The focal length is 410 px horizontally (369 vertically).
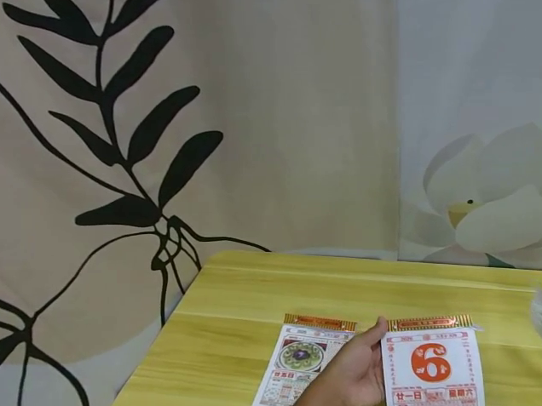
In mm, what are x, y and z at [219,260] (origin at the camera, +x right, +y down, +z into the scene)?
(-104, 133, 871)

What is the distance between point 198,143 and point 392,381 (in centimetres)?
51.4

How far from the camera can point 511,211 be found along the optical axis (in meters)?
0.648

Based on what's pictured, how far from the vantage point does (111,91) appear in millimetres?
620

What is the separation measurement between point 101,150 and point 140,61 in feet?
0.478

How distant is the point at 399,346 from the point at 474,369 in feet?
0.319

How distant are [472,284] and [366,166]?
11.83 inches

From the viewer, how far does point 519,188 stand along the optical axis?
61.7cm

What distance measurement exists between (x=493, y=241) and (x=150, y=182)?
24.02 inches

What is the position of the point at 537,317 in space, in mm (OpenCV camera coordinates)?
(362, 174, 496)

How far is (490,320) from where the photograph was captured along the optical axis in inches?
24.47

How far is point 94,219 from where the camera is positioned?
59.1 centimetres

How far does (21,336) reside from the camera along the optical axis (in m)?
0.483

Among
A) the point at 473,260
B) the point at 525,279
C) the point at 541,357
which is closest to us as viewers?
the point at 541,357

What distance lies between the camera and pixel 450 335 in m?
0.490

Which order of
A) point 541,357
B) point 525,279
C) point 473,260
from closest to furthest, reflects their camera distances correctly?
point 541,357 → point 525,279 → point 473,260

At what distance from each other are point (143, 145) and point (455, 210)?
0.523 meters

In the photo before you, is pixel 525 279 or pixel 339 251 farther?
pixel 339 251

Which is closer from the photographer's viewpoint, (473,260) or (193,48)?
(193,48)

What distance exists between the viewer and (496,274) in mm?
686

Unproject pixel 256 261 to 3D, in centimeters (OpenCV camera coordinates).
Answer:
(-2.9, 13.5, 85.0)

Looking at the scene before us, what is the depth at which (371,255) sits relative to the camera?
2.630ft
